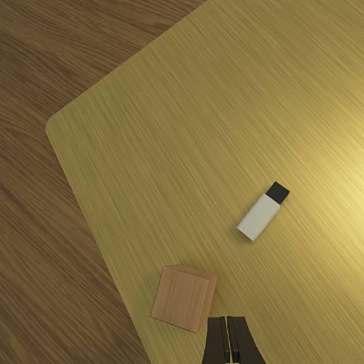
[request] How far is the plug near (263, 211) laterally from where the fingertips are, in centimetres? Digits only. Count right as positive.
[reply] 3.9
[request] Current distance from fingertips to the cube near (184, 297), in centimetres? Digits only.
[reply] 7.9
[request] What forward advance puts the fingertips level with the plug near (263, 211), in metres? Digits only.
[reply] 0.097
